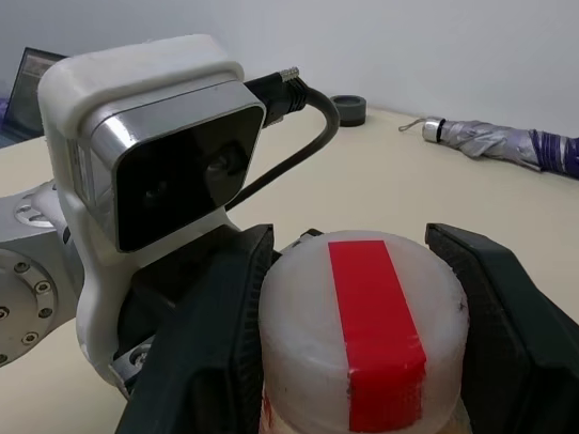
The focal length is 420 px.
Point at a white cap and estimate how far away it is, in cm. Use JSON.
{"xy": [363, 320], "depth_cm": 7.1}
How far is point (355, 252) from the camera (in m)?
0.086
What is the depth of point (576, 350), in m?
0.061
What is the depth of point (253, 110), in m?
0.112
